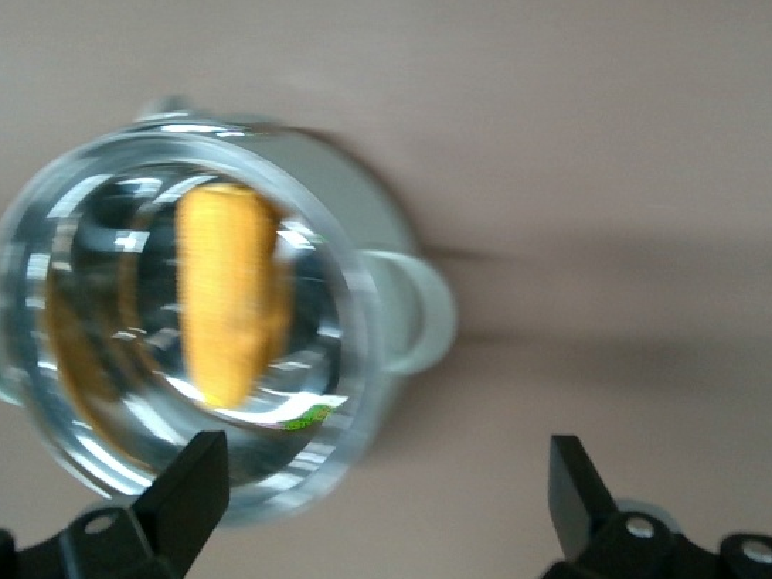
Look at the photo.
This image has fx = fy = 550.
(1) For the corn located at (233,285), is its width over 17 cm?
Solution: No
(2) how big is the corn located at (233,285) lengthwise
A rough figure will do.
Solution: 15 cm
